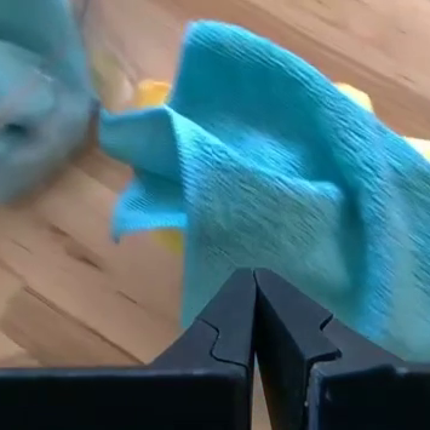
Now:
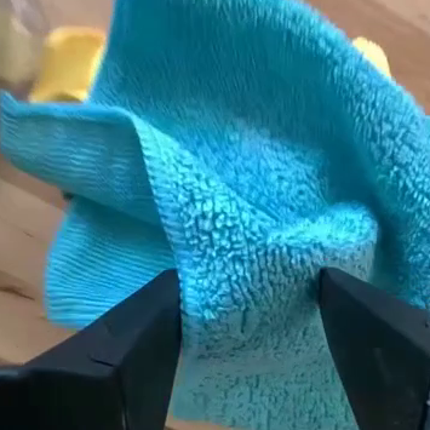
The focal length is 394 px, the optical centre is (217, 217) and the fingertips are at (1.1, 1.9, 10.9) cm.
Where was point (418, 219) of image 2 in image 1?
[365, 184]
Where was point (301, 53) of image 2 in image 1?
[286, 79]
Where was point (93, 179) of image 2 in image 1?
[148, 155]
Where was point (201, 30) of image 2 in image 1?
[228, 69]
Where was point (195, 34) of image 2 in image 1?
[224, 71]
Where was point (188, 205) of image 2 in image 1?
[198, 155]
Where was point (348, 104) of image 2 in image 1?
[315, 109]
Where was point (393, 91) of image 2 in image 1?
[349, 103]
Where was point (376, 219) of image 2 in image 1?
[342, 191]
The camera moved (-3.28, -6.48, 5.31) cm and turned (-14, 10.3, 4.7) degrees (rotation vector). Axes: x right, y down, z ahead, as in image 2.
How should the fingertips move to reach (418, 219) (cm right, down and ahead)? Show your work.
In image 1: (365, 184)
Lens distortion: small
Corrected for the turn = (365, 184) rotated by (14, -10.3, -4.7) degrees = (287, 78)
Shift in y = 78 − 219 = -141 px
Pixels from centre = 78 − 217 = -139 px
Depth = (focal length × move down − pixels from centre × move ahead) ÷ shift = (394 × (-6.48) − (-139) × 5.31) ÷ (-141) = (-2553.12 − (-738.09)) ÷ (-141) = -1815.03 ÷ (-141) = 12.9 cm
Right of the camera = (x − centre x) × depth ÷ focal length = (418 − 217) × 12.9 ÷ 394 = 6.6 cm
Down from the camera = (y − centre y) × depth ÷ focal length = (219 − 217) × 12.9 ÷ 394 = 0.1 cm
Offset = (right, down, depth) − fingertips = (6.6, 0.1, 12.9) − (1.1, 1.9, 10.9) = (5.5, -1.8, 2.0) cm
Is that point where the fingertips would close? no
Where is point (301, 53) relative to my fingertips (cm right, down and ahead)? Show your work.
In image 1: (286, 79)
Lens distortion: small
Corrected for the turn = (286, 79) rotated by (14, -10.3, -4.7) degrees = (201, -42)
Shift in x = 201 − 301 = -100 px
Pixels from centre = 201 − 217 = -16 px
Depth = (focal length × move right − pixels from centre × move ahead) ÷ shift = (394 × (-3.28) − (-16) × 5.31) ÷ (-100) = (-1292.32 − (-84.96)) ÷ (-100) = -1207.36 ÷ (-100) = 12.1 cm
Right of the camera = (x − centre x) × depth ÷ focal length = (301 − 217) × 12.1 ÷ 394 = 2.6 cm
Down from the camera = (y − centre y) × depth ÷ focal length = (53 − 217) × 12.1 ÷ 394 = -5.0 cm
Offset = (right, down, depth) − fingertips = (2.6, -5.0, 12.1) − (1.1, 1.9, 10.9) = (1.5, -6.9, 1.2) cm
Is that point where the fingertips would close? no
